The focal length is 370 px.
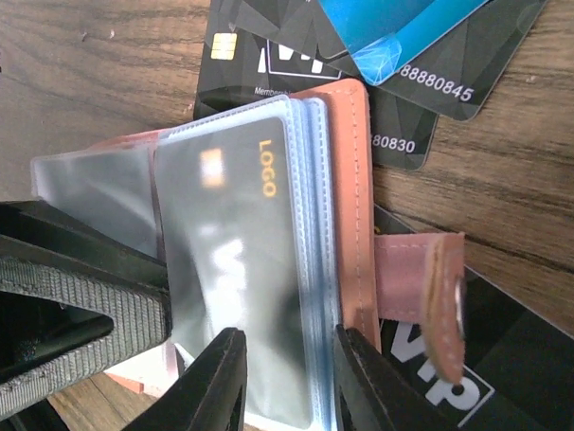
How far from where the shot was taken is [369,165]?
9.3 centimetres

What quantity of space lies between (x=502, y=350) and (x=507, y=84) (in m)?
0.058

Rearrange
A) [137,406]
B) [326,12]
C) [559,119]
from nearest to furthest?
[559,119], [326,12], [137,406]

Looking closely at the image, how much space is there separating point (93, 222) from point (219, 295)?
6.2cm

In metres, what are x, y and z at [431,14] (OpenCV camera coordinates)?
(0.033, -0.046, 0.084)

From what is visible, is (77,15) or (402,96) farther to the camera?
(77,15)

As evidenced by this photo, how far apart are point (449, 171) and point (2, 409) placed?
13.5 cm

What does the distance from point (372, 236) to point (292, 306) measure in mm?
28

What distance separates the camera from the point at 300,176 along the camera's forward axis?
9.4 cm

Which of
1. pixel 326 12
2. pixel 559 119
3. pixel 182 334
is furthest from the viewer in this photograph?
pixel 182 334

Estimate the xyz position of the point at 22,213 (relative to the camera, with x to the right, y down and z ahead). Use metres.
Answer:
(-0.096, -0.001, 0.132)

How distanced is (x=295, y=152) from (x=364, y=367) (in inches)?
2.06

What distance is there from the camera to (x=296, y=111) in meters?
0.095

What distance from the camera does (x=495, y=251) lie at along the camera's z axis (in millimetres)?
82

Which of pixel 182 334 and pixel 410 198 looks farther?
pixel 182 334

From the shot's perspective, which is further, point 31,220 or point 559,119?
point 31,220

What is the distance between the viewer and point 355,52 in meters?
0.095

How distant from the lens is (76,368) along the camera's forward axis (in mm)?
105

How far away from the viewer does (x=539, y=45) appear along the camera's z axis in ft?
0.248

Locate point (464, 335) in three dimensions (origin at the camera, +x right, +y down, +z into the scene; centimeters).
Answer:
(4.1, 2.8, 8.5)

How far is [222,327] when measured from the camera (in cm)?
11.3

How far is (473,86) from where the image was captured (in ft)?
0.266

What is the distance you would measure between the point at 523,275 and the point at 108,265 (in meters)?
0.126
